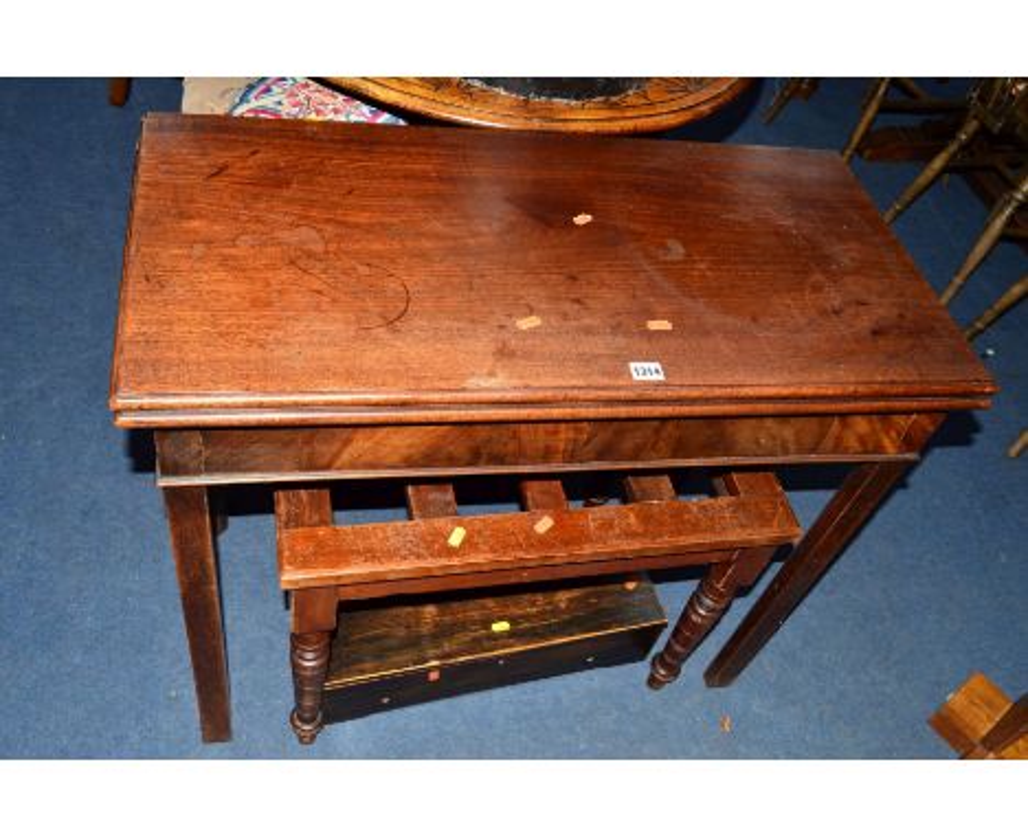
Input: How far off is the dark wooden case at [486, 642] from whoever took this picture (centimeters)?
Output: Approximately 191 cm.
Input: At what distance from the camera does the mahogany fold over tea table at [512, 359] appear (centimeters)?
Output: Approximately 152 cm.
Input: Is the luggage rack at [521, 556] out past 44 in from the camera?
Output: Yes.
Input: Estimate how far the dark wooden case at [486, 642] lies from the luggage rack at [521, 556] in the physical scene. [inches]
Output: Approximately 12 in.
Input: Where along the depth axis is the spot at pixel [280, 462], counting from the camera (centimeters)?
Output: Approximately 151 cm.
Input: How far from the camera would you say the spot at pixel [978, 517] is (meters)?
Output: Approximately 2.45 m.
